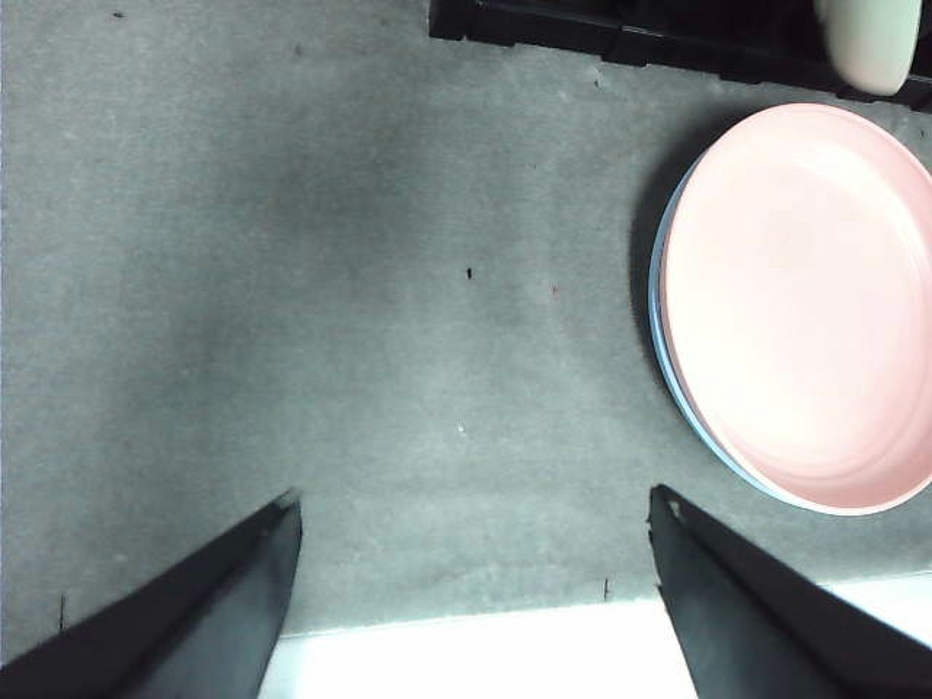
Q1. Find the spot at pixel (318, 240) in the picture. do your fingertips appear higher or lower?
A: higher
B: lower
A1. B

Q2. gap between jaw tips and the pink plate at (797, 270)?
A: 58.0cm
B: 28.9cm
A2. B

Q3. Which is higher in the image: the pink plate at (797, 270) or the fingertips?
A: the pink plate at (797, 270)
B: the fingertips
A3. A

